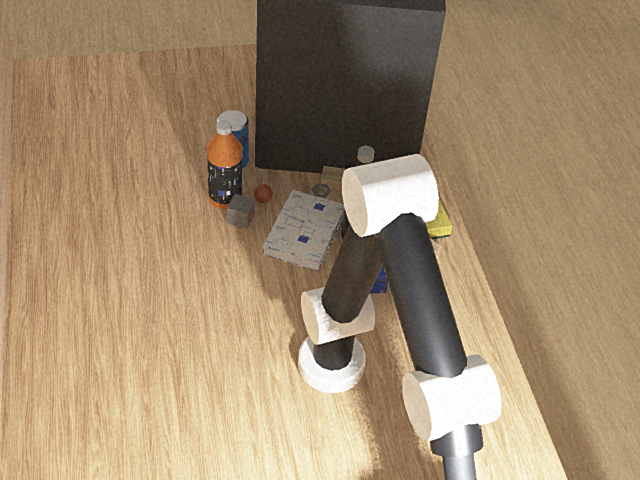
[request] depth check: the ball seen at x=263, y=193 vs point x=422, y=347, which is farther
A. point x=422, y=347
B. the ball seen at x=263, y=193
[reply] B
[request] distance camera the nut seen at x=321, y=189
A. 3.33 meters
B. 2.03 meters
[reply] B
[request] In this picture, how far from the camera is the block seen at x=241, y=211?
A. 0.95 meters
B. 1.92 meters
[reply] B
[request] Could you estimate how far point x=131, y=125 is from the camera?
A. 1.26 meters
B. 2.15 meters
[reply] B
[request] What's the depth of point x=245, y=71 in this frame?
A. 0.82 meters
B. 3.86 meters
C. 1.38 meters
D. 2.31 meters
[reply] D
